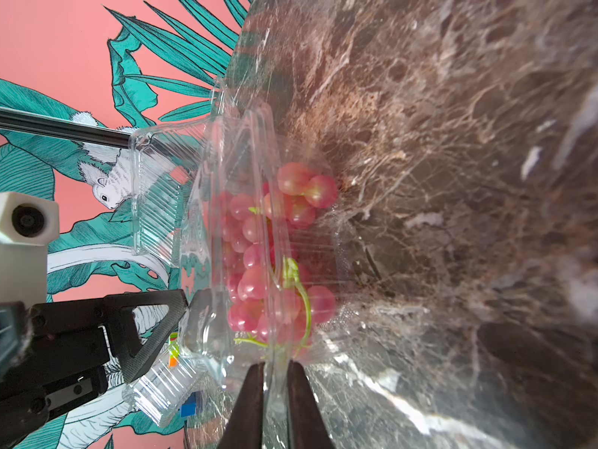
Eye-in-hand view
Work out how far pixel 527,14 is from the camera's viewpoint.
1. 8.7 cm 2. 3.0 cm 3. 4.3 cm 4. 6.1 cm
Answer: 1
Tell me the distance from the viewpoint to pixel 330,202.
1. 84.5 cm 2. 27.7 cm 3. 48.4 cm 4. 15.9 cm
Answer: 4
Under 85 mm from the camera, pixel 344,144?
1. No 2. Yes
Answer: 1
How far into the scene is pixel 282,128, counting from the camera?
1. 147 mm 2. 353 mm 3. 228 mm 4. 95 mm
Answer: 3
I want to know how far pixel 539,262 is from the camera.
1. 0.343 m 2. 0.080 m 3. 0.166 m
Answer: 2
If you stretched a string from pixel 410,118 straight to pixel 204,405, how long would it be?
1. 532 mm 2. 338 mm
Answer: 1
